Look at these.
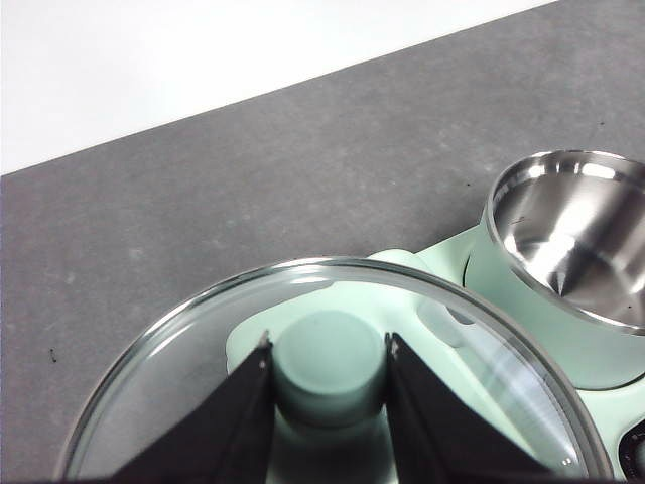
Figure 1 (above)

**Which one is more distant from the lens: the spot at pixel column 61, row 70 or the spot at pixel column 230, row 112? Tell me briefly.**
Probably the spot at pixel column 230, row 112.

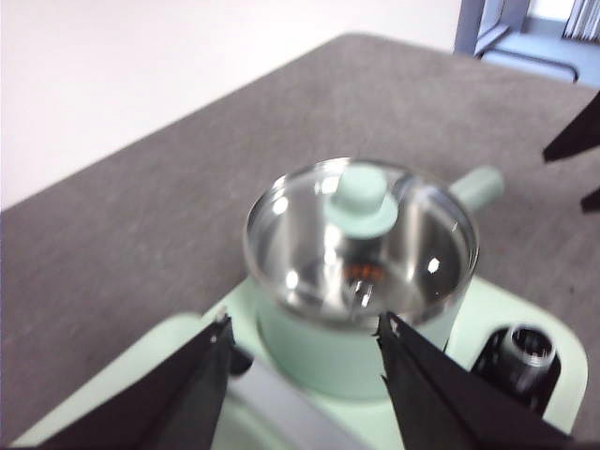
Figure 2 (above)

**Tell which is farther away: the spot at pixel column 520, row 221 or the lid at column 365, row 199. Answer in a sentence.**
The spot at pixel column 520, row 221 is further.

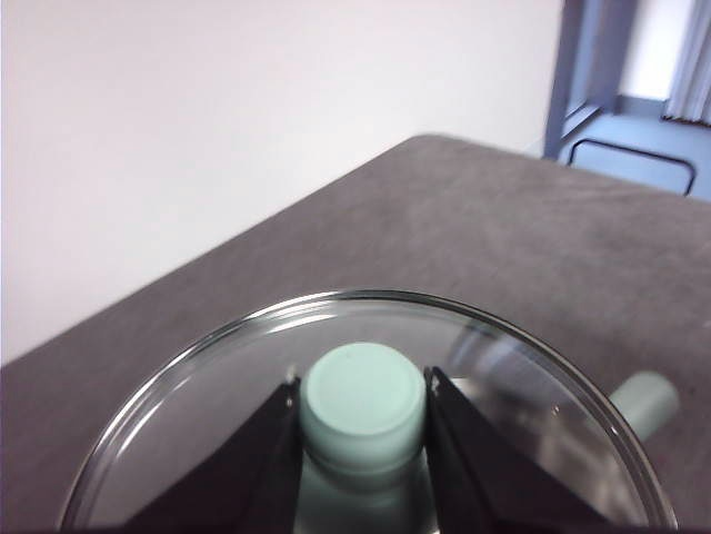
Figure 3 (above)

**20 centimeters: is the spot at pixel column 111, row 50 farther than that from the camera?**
yes

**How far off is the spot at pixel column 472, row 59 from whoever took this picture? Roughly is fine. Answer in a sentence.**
I'd say 100 centimeters.

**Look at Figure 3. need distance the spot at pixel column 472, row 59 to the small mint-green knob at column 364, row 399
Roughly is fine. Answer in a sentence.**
The distance is about 102 centimeters.

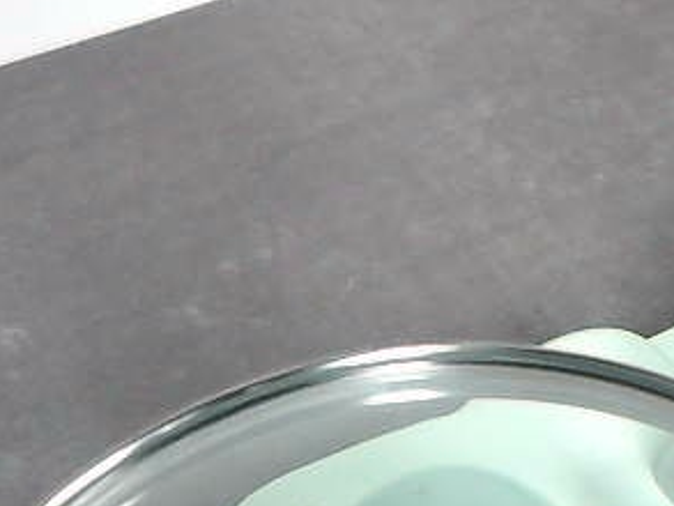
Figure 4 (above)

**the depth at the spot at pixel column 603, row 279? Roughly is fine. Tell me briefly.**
About 48 centimeters from the camera.

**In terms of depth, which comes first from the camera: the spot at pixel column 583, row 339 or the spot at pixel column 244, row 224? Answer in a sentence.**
The spot at pixel column 583, row 339 is closer to the camera.

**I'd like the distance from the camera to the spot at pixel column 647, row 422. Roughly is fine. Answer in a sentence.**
That's 18 centimeters.

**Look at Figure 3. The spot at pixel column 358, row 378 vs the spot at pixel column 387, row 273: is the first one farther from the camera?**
no

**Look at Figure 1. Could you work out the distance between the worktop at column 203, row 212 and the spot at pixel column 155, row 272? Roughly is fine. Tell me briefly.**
Best guess: 9 centimeters.

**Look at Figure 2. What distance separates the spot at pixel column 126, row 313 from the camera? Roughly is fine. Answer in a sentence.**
The depth is 43 centimeters.

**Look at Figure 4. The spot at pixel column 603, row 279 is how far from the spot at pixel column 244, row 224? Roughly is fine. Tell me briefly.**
Roughly 18 centimeters.

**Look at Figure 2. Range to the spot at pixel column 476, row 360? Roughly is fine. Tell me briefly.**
Close to 32 centimeters.

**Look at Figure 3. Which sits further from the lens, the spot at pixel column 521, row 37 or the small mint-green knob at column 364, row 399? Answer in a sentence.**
The spot at pixel column 521, row 37 is further away.

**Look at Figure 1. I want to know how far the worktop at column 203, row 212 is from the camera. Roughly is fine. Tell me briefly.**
Close to 51 centimeters.

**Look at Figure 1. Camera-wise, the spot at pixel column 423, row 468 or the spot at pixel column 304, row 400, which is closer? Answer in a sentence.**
I'd say the spot at pixel column 423, row 468.

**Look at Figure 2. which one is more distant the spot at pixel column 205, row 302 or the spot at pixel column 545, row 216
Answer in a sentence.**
The spot at pixel column 545, row 216 is farther.

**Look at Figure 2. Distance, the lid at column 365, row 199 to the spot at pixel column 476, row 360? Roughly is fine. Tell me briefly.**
Roughly 16 centimeters in a straight line.

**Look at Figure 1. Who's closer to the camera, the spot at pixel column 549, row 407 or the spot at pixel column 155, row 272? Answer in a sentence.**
The spot at pixel column 549, row 407 is nearer the lens.

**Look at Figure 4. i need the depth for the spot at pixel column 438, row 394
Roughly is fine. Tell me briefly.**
Depth: 19 centimeters.

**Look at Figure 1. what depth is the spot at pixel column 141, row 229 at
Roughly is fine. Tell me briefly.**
Roughly 49 centimeters.

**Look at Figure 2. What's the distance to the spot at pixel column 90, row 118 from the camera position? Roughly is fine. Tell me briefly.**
59 centimeters.

